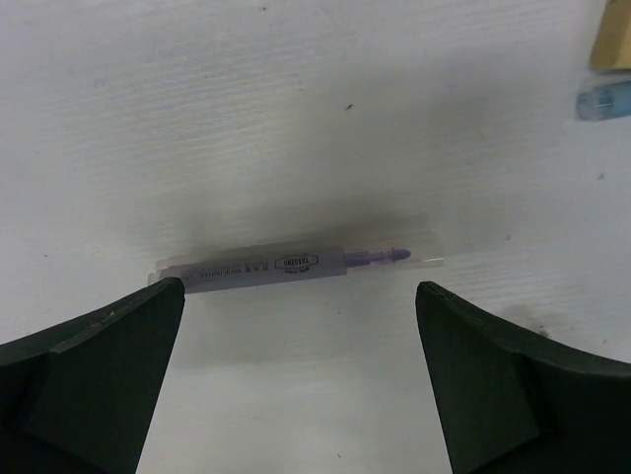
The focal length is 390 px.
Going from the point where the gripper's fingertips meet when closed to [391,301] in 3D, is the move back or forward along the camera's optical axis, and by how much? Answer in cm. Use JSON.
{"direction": "forward", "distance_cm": 2.3}

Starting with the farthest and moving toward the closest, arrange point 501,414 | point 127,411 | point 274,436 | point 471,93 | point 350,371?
1. point 274,436
2. point 350,371
3. point 471,93
4. point 127,411
5. point 501,414

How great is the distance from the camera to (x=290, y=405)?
203 millimetres

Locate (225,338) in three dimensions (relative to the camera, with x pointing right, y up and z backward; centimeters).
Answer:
(-4.1, -4.5, -18.1)

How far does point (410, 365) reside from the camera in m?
0.191

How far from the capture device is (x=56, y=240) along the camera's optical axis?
0.510 feet

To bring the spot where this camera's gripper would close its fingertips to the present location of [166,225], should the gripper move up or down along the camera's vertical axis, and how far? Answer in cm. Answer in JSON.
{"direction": "up", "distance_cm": 2.4}

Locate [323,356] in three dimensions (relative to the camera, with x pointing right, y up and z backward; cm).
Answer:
(0.6, -5.5, -18.7)

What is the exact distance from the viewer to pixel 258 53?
0.125 metres

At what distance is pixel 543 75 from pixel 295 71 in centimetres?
8.4

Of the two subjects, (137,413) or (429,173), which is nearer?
(137,413)

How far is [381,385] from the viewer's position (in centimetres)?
19.7

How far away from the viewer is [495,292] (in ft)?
0.560

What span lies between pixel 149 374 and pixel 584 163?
0.171 meters

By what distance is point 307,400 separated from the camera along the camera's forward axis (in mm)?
201

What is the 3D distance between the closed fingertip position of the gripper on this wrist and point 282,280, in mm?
10

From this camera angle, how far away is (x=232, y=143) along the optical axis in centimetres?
13.9

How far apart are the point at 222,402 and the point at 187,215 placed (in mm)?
107

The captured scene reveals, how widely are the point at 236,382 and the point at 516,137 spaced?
0.545 feet

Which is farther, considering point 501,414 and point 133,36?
point 133,36

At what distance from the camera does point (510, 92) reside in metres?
0.132

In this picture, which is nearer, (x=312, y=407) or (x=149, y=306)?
(x=149, y=306)

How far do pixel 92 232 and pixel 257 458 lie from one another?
0.158 m

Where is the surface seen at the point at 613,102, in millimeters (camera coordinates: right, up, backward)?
(101, 47, -127)

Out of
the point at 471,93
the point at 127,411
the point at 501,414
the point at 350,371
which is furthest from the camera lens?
the point at 350,371

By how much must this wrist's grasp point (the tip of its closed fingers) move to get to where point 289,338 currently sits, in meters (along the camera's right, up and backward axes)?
(-0.005, -0.028, -0.032)

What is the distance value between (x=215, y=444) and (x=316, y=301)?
0.115m
